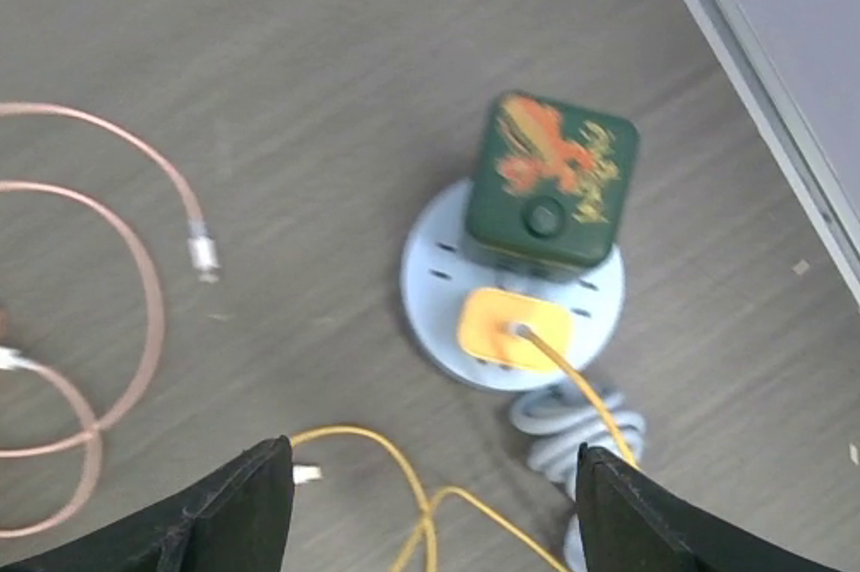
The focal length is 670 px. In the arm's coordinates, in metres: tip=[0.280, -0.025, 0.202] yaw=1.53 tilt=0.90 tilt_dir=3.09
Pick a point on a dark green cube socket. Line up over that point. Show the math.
Dark green cube socket: at (554, 170)
Where the gripper would land: (431, 429)
Offset right in the picture ≈ 0.043 m
Offset up in the picture ≈ 0.097 m
Picture right, in the arm's axes = (cos(yaw), sin(yaw)) = (cos(1.53), sin(1.53)) = (0.041, 0.999)
Picture up, in the arm's axes = (-sin(yaw), cos(yaw)) = (-0.999, 0.041)
Move = offset right × picture right + offset up × picture up = 0.043 × (0.041, 0.999) + 0.097 × (-0.999, 0.041) = (-0.095, 0.047) m
New position = tip + move = (0.280, -0.025) + (-0.095, 0.047) = (0.185, 0.022) m
Distance to move = √((-0.095)² + 0.047²) = 0.106 m
Lined up before the move (within 0.02 m)? 0.106 ≥ 0.02, so no
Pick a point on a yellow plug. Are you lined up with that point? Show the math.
Yellow plug: at (494, 315)
Where the gripper would land: (431, 429)
Offset right in the picture ≈ 0.024 m
Offset up in the picture ≈ 0.047 m
Picture right, in the arm's axes = (cos(yaw), sin(yaw)) = (cos(1.53), sin(1.53)) = (0.041, 0.999)
Picture up, in the arm's axes = (-sin(yaw), cos(yaw)) = (-0.999, 0.041)
Move = offset right × picture right + offset up × picture up = 0.024 × (0.041, 0.999) + 0.047 × (-0.999, 0.041) = (-0.046, 0.026) m
New position = tip + move = (0.280, -0.025) + (-0.046, 0.026) = (0.234, 0.001) m
Distance to move = √((-0.046)² + 0.026²) = 0.053 m
Lined up (within 0.02 m)? 0.053 ≥ 0.02, so no
